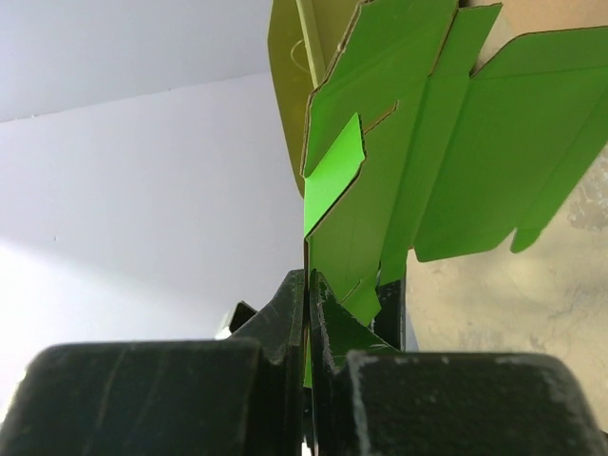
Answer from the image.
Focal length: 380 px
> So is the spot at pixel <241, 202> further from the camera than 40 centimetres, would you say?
yes
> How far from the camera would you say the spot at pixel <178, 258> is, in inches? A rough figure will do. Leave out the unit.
32
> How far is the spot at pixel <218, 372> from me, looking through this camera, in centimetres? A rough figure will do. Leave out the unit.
3
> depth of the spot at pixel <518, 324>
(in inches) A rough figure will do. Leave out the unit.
16
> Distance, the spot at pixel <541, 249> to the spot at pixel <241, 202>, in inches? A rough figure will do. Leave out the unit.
25
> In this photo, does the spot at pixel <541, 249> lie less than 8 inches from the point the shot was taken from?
no
